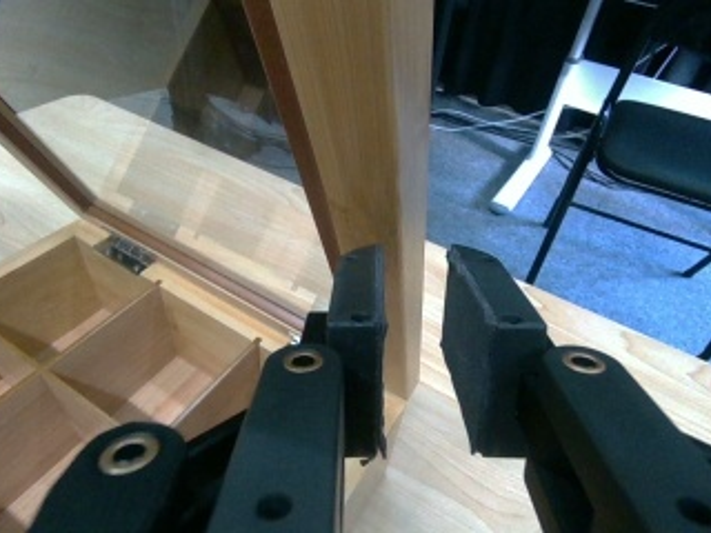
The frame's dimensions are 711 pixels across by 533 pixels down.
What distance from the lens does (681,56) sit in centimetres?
155.8

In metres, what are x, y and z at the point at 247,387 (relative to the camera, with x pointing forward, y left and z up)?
(0.250, 0.055, -0.063)

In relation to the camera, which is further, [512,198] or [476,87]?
[476,87]

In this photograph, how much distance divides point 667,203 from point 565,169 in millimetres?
357

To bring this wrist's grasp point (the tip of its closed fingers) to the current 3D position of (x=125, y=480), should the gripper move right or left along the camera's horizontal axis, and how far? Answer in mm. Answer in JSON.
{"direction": "left", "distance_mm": 36}

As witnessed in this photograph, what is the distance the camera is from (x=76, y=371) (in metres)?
0.24

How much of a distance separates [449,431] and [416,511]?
0.05 meters

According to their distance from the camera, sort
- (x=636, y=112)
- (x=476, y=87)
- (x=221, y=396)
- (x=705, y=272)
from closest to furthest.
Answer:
(x=221, y=396) < (x=636, y=112) < (x=705, y=272) < (x=476, y=87)

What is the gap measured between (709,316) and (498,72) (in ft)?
3.92

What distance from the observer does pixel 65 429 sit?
0.819 feet

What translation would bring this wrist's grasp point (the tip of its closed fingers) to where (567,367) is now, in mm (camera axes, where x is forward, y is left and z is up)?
(-46, -18, -8)

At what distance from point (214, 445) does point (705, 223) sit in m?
1.92

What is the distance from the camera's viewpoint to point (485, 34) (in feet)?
6.13

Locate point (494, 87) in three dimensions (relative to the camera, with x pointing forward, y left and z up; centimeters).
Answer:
(197.3, -57.3, 73.8)

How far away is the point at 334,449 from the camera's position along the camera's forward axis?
0.06 metres

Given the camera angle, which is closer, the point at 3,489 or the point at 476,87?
the point at 3,489

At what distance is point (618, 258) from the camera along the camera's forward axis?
139.7 cm

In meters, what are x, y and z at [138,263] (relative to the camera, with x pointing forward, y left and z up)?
(0.277, 0.123, 0.002)

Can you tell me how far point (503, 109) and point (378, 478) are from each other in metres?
2.02

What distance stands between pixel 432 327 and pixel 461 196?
4.174 feet

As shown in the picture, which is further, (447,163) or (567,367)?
(447,163)

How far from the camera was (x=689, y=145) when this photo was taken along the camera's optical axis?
993mm

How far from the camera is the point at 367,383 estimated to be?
7.7 cm

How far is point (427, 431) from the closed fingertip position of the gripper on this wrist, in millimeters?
210

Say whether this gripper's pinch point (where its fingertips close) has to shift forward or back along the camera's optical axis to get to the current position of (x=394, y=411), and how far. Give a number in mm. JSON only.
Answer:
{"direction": "forward", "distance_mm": 109}

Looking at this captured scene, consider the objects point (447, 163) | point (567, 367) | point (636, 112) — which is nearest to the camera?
point (567, 367)

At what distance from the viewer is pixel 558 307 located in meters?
0.38
